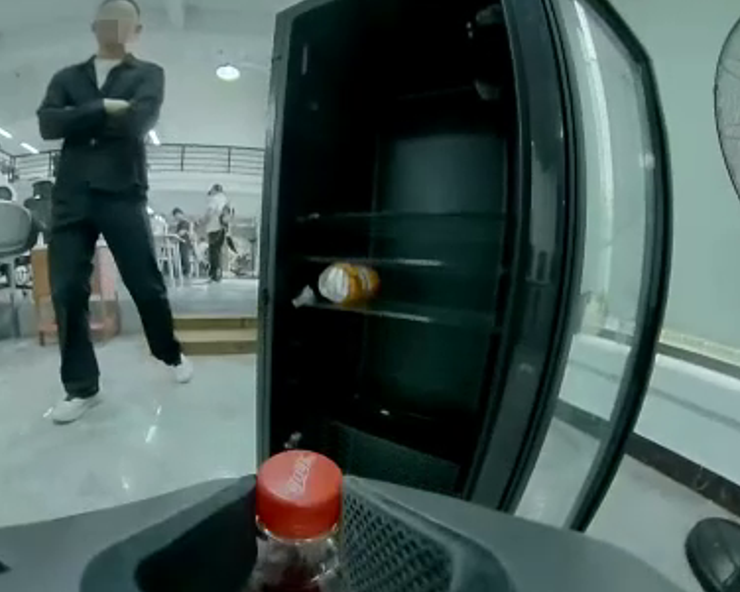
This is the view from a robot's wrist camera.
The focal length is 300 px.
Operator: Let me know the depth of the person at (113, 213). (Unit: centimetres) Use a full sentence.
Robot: The distance from the camera to the person at (113, 213) comes out to 86.1 cm.
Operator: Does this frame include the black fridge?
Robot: yes
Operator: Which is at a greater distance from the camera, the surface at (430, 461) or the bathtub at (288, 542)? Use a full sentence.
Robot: No bathtub in view, so I can't say.
